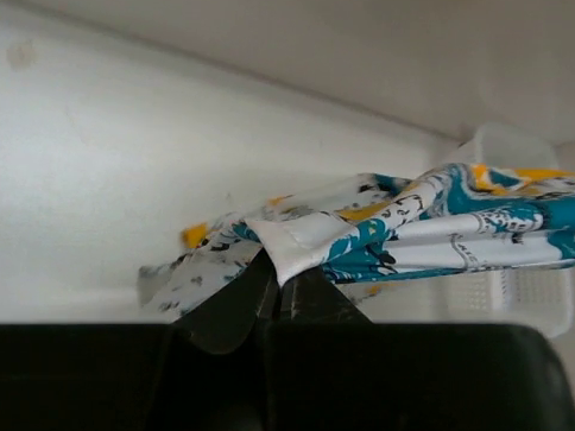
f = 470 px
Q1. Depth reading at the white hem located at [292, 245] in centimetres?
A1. 13 cm from the camera.

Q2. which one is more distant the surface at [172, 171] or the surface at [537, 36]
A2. That would be the surface at [172, 171].

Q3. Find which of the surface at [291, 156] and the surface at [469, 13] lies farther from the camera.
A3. My answer is the surface at [291, 156].

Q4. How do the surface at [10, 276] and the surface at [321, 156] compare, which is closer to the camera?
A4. The surface at [10, 276], it seems.

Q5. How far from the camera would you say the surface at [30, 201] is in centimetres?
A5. Maybe 47 cm.

